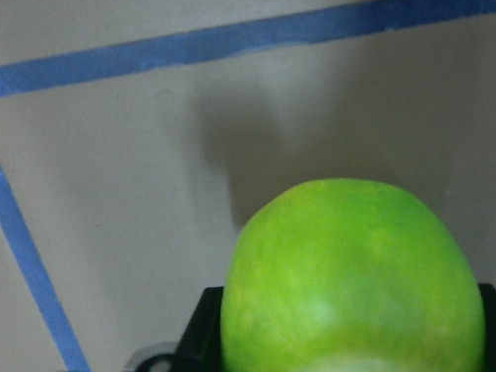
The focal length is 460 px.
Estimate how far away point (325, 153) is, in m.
0.159
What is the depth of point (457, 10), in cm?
14.1
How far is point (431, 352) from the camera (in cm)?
11.5
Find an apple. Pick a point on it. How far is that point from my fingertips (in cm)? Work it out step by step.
Where the fingertips would meet: pixel (346, 301), depth ≈ 16.0 cm
Apple: pixel (348, 280), depth ≈ 11.9 cm
Forward = object depth - fingertip depth = 11.9 - 16.0 = -4.1 cm
Right of the fingertips ≈ -0.3 cm
Down from the fingertips ≈ -2.0 cm
Straight-line distance = √(forward² + right² + down²) = √((-4.1)² + (-0.3)² + (-2.0)²) = 4.6 cm
